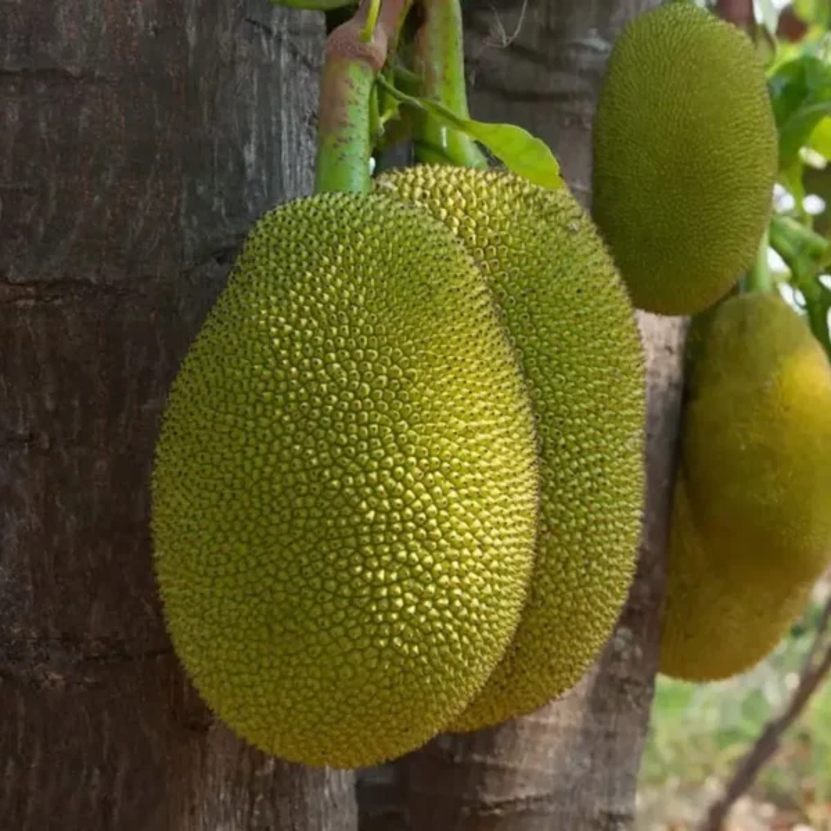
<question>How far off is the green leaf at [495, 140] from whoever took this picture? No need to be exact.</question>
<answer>50 inches.</answer>
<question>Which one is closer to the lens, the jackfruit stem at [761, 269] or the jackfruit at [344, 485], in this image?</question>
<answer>The jackfruit.</answer>
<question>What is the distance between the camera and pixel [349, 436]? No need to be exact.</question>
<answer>42 inches.</answer>
